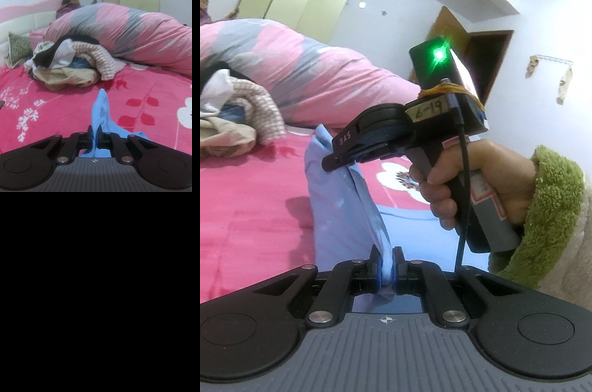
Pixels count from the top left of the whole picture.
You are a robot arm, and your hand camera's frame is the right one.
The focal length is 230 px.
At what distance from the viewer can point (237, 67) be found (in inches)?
16.71

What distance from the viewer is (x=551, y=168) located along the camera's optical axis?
0.504 ft

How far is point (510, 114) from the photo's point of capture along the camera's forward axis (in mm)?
1824

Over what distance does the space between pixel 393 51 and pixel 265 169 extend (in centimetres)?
254.6

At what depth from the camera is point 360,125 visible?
16.8 cm

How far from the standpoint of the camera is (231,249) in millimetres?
199

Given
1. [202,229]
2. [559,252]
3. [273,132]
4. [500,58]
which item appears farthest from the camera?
[500,58]

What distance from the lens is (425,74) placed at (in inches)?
6.41

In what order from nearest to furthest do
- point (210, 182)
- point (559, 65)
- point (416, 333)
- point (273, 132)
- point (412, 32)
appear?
point (416, 333)
point (210, 182)
point (273, 132)
point (559, 65)
point (412, 32)

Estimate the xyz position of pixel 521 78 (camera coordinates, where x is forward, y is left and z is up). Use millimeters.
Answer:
(1703, -1198, 1115)

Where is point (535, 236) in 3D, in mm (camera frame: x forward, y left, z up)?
(154, -111, -32)

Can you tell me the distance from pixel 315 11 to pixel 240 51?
69.45 inches

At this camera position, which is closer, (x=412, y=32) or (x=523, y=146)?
(x=523, y=146)

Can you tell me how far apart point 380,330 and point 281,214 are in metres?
0.295

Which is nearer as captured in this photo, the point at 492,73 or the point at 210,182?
the point at 210,182

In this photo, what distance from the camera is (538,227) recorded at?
6.02 inches

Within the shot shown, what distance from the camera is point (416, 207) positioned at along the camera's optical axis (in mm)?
520

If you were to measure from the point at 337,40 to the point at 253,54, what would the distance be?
83.18 inches

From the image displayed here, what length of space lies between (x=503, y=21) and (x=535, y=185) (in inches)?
116.20

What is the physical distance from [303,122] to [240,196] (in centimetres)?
47.3

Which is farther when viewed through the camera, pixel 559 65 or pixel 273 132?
pixel 559 65

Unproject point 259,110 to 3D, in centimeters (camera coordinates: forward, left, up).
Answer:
(39.6, 29.2, 18.7)

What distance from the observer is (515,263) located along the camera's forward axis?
0.167 meters
